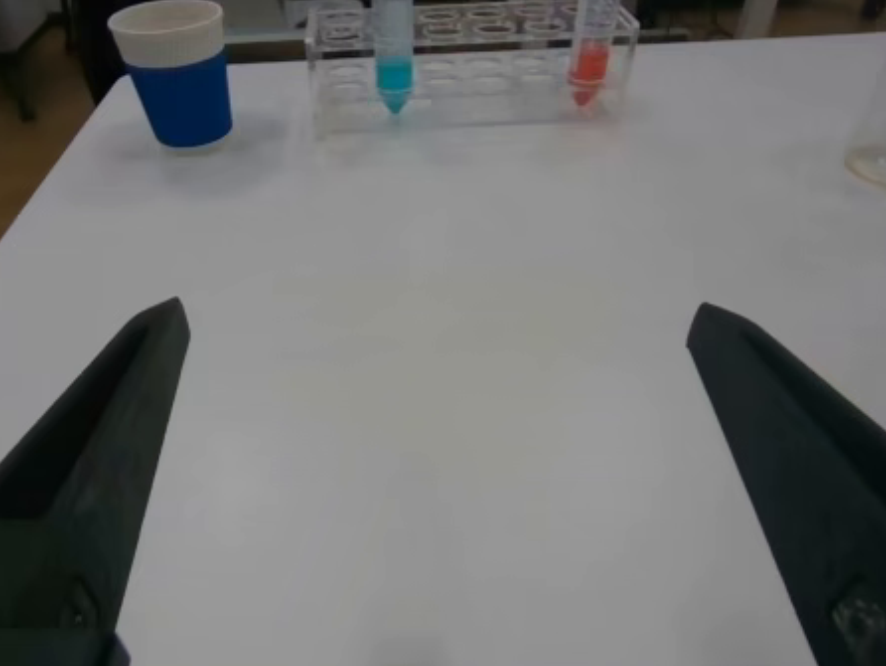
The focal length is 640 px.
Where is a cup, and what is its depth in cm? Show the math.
Pixel: (193, 118)
Opposite edges: (133, 78), (226, 69)
Span in the image = √((226 − 133)² + (78 − 69)²) = 93 px
Actual span ≈ 6.4 cm
Distance from the camera = focal length × actual span / span in the image = 640 × 6.4 / 93 = 44.0 cm
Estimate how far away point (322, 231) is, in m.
0.40
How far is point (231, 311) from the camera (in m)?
0.35
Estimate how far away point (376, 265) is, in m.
0.38
